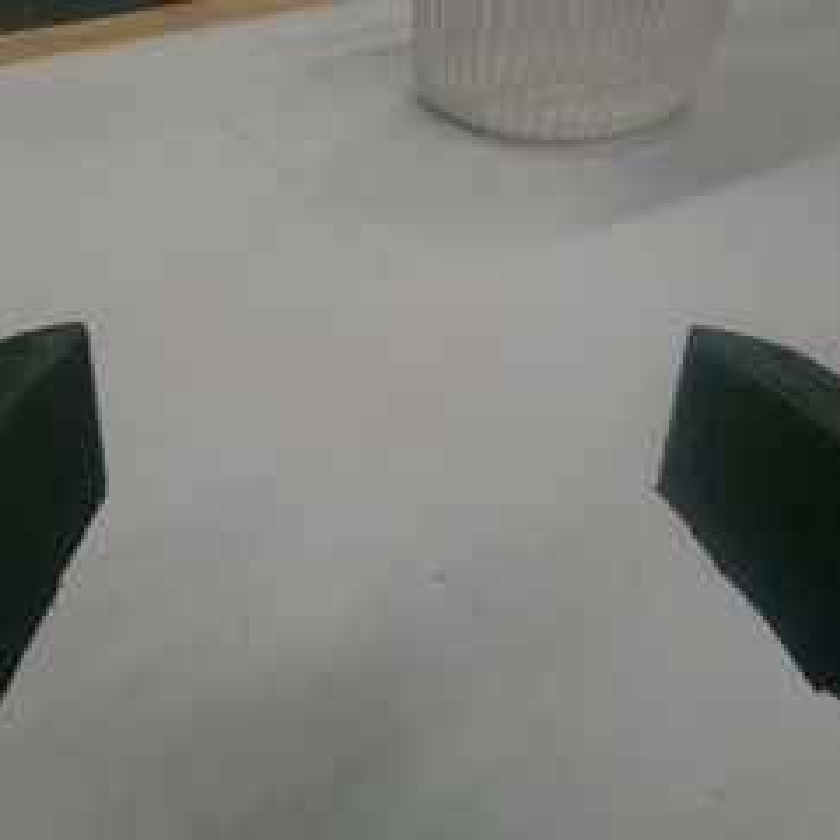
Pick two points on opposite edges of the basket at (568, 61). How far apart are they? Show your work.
Physical span ≈ 11.7 cm
Edges: (414, 71), (705, 71)
Span in pixels = 705 - 414 = 291 px
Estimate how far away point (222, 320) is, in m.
0.216
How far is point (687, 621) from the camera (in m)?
0.152
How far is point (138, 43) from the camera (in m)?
0.368
